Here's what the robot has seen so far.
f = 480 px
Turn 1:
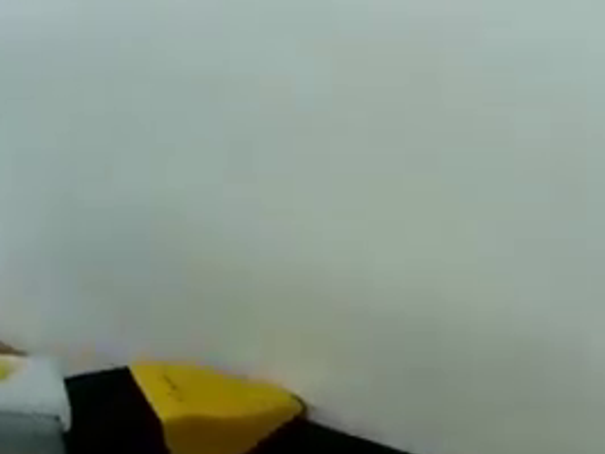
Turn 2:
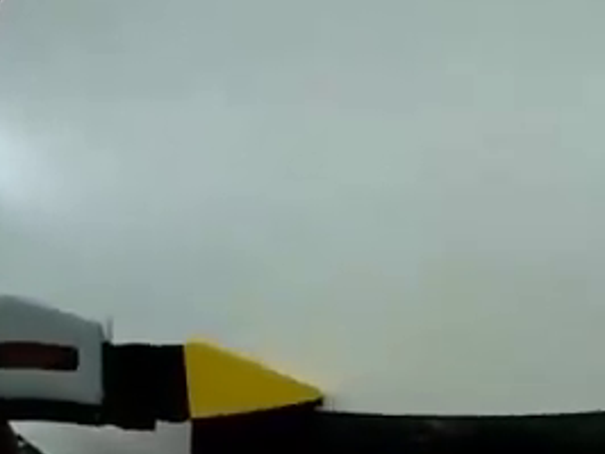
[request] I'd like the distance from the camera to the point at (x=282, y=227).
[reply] Somewhere near 18.4 cm.
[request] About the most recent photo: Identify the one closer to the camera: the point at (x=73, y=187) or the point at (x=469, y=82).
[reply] I'd say the point at (x=469, y=82).
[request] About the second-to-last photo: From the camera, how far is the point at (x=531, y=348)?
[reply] The point at (x=531, y=348) sits about 11.5 cm away.
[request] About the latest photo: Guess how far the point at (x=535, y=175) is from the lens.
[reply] 13.9 cm, roughly.
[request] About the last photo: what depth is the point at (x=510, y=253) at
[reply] The depth is 13.7 cm.
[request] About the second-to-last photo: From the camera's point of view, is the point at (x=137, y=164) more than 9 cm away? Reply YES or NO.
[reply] YES.
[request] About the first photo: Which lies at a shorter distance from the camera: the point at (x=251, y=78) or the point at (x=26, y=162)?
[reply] It looks like the point at (x=251, y=78) is nearer.
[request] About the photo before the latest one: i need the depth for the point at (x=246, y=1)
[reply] About 13.5 cm from the camera.
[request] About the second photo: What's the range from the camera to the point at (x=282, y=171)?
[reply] The camera is 19.2 cm from the point at (x=282, y=171).
